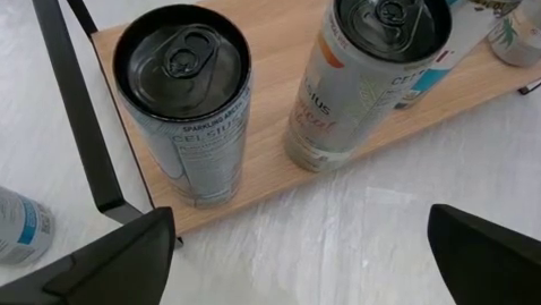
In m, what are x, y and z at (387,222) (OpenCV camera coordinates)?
(0.108, 0.065, 0.338)

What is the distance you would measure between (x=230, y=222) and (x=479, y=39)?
0.765 ft

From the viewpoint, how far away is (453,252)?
96 millimetres

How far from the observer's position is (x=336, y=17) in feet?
0.54

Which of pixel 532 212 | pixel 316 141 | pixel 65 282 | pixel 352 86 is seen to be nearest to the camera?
pixel 65 282

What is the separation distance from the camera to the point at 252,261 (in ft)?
1.03

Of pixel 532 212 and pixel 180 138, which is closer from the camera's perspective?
pixel 180 138

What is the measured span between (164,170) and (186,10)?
0.307 ft

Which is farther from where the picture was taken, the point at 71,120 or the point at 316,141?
the point at 316,141

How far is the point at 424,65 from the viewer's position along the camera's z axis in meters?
0.16

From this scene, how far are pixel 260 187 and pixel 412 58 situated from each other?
0.526ft

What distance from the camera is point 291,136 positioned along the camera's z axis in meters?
0.28

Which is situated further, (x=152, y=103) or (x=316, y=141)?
(x=316, y=141)

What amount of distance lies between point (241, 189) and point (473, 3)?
19.5cm

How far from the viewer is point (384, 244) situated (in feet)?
1.08

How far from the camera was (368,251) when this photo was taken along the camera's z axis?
327mm

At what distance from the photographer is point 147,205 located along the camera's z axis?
322 mm

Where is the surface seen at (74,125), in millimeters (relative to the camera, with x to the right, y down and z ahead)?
(-84, -12, 157)

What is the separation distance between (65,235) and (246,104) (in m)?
0.24

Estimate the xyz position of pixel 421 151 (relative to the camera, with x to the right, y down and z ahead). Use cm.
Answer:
(15.1, -0.1, 36.8)

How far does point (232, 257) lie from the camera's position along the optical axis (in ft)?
1.03

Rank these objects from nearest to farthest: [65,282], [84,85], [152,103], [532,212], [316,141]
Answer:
[65,282] → [152,103] → [84,85] → [316,141] → [532,212]

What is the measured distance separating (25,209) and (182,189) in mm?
128
